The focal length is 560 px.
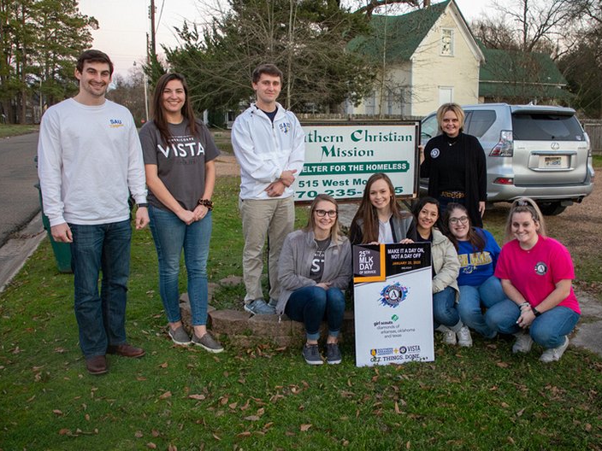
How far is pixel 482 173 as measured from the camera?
5080 mm

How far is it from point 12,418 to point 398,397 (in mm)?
2337

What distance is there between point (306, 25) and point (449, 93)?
17.7 metres

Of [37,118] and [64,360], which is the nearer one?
[64,360]

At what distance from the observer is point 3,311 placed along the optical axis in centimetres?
526

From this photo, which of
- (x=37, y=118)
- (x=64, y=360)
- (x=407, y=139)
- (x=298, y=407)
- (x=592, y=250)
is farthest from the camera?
(x=37, y=118)

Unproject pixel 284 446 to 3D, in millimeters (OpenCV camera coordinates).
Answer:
(-90, 1199, 3021)

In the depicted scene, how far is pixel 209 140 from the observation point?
4137 millimetres

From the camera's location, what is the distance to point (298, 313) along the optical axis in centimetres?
413

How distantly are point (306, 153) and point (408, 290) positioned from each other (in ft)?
5.88

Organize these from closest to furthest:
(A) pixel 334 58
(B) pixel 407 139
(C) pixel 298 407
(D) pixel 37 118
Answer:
(C) pixel 298 407, (B) pixel 407 139, (A) pixel 334 58, (D) pixel 37 118

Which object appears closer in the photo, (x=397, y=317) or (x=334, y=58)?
(x=397, y=317)

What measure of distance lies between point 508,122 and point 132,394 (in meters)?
7.08

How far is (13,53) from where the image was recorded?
5814 cm

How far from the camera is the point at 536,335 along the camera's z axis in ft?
12.7

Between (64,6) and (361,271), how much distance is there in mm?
66649

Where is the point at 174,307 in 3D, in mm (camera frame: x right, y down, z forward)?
(-978, 640, 4331)

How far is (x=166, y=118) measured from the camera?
12.9 feet

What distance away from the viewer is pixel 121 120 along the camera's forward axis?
370 centimetres

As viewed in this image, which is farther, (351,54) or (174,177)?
(351,54)

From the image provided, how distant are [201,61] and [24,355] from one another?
55.3 feet

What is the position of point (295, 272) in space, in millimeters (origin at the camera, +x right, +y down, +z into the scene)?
(-41, 350, 4180)

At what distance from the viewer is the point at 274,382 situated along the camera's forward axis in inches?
147
